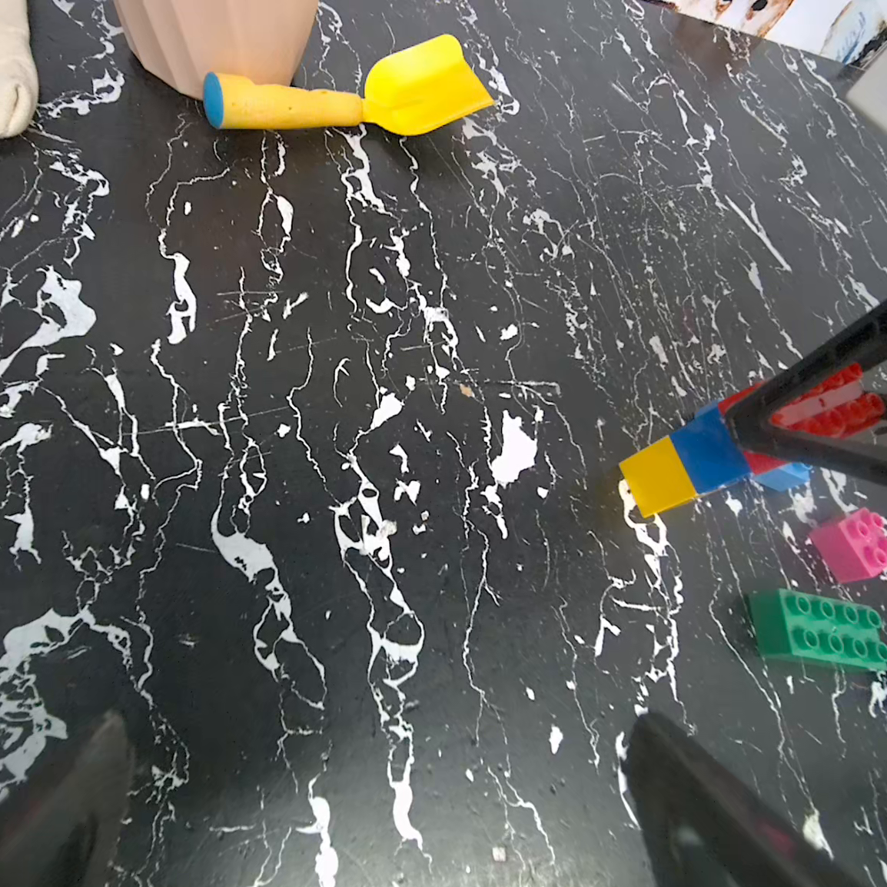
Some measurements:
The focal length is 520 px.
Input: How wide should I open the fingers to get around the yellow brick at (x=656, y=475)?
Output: Approx. 3.0 centimeters.
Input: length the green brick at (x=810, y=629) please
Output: Approx. 6.9 centimeters.
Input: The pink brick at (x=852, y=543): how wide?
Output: Approx. 4.0 centimeters.
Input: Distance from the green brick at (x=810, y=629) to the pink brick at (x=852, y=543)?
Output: Approx. 7.0 centimeters.
